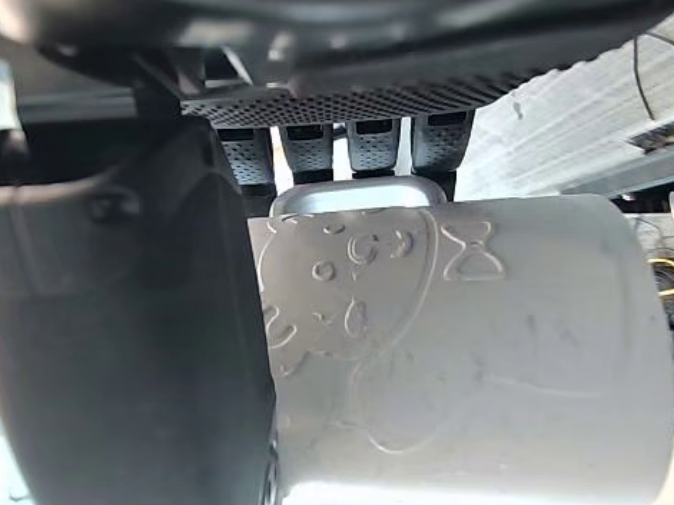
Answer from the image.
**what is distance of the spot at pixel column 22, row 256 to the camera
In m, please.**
0.04 metres.

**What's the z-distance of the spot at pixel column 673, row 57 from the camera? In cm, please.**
85 centimetres.

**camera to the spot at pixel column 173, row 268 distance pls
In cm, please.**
5 centimetres.

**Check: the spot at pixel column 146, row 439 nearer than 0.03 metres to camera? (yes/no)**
No.

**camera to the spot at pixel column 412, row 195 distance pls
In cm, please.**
13 centimetres.

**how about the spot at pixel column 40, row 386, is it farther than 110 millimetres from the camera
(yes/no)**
No.

